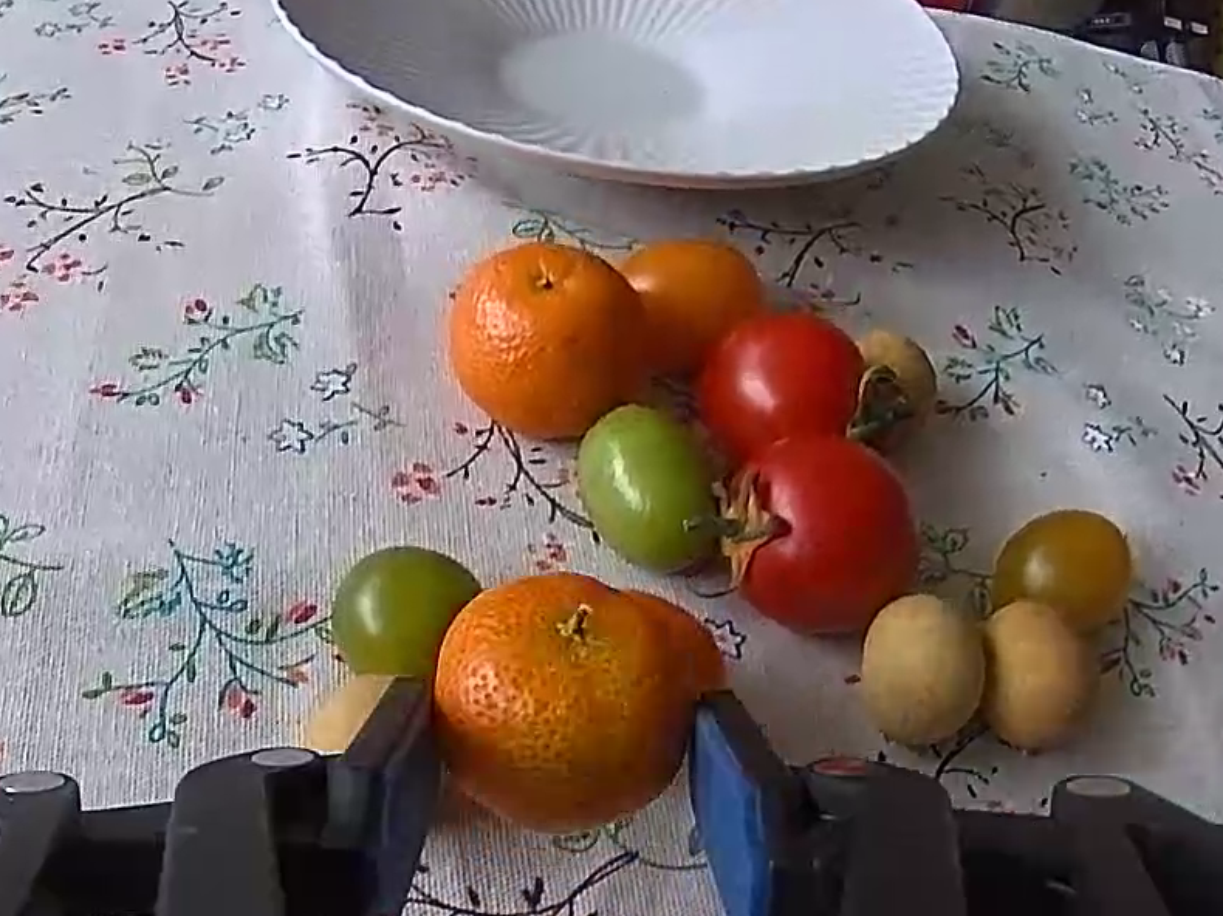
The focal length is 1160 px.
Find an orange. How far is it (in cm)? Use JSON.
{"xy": [558, 683], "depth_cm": 14.1}
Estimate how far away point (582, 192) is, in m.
0.31
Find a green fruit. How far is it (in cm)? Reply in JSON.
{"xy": [643, 480], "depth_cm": 21.9}
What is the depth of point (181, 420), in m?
0.24
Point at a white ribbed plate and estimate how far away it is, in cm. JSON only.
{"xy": [575, 19], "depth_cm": 37.2}
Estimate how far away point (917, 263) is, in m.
0.31
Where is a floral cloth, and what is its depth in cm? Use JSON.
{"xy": [16, 416], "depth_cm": 23.2}
